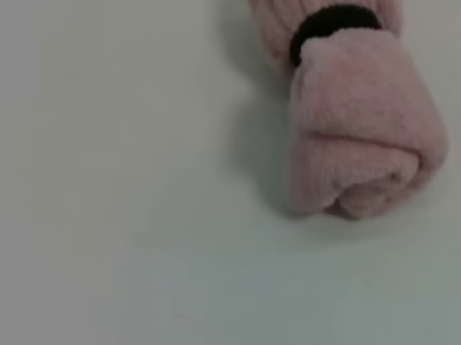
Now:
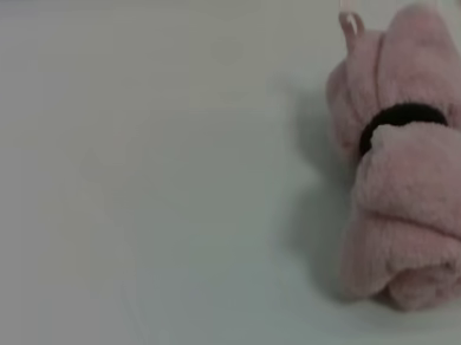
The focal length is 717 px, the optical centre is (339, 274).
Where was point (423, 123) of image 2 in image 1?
[352, 29]
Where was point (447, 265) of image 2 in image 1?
[392, 176]
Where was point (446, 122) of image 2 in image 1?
[375, 21]
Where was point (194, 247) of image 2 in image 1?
[137, 181]
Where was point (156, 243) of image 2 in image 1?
[98, 182]
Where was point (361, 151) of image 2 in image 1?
[292, 62]
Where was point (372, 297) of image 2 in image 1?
[323, 210]
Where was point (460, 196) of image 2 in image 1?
[398, 106]
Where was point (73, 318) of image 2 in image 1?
[29, 271]
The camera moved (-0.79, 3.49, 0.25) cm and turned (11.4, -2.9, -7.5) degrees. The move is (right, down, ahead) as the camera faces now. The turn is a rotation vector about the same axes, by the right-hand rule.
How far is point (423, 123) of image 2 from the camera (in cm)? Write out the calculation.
Match in image 1: (352, 29)
Lens distortion: small
Without the rotation = (352, 29) rotated by (-11.4, 2.9, 7.5) degrees = (408, 185)
Disparity in y = 185 - 123 = 62 px
Pixels from centre = 185 - 274 = -89 px
Depth = (focal length * move down - pixels from centre * move ahead) / disparity = (717 * 3.49 - (-89) * 0.25) / 62 = (2502.33 - (-22.25)) / 62 = 2524.58 / 62 = 40.7 cm
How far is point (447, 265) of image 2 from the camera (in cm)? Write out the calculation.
Match in image 1: (392, 176)
Lens distortion: small
Without the rotation = (392, 176) rotated by (-11.4, 2.9, 7.5) degrees = (431, 329)
Disparity in y = 329 - 265 = 64 px
Pixels from centre = 329 - 274 = 55 px
Depth = (focal length * move down - pixels from centre * move ahead) / disparity = (717 * 3.49 - 55 * 0.25) / 64 = (2502.33 - 13.75) / 64 = 2488.58 / 64 = 38.9 cm
